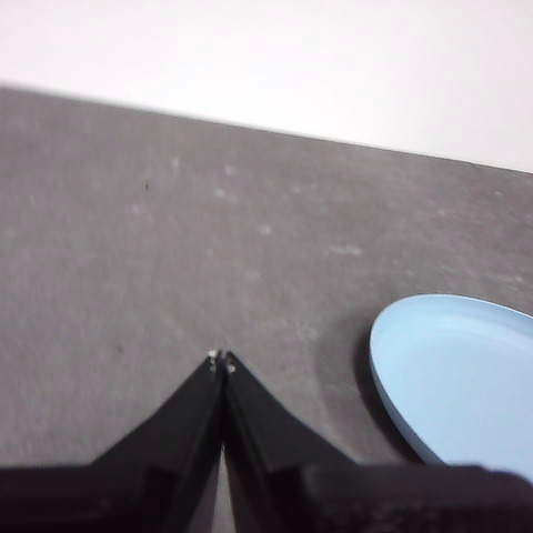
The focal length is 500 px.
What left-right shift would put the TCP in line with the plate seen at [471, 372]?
The lateral move that lines the hand up with the plate seen at [471, 372] is 6.8 inches right.

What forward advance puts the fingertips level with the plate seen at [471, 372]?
Looking down the gripper's axis, the fingertips are behind the plate seen at [471, 372] by 7.5 inches.

